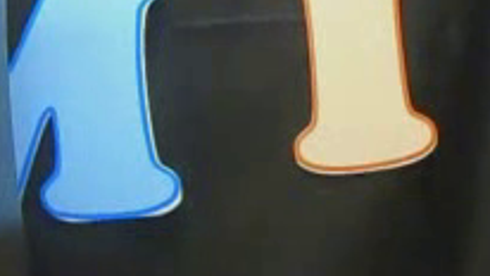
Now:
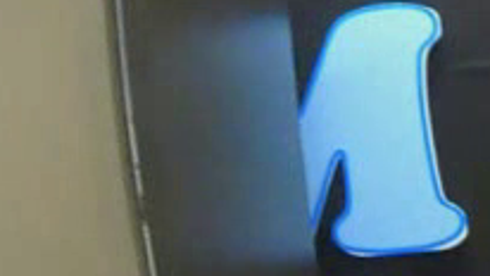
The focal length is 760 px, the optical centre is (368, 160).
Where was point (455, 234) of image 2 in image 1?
[168, 200]
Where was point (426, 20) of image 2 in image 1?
out of view
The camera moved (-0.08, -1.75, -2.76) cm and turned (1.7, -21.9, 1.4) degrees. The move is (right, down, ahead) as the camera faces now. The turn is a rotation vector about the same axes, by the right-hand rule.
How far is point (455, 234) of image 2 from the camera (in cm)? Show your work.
In image 1: (168, 200)
Lens distortion: too large to triangulate
Estimated depth ≈ 80.1 cm
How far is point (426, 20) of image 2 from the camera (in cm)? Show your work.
In image 1: out of view, so can't triangulate
Estimated depth ≈ 80.2 cm
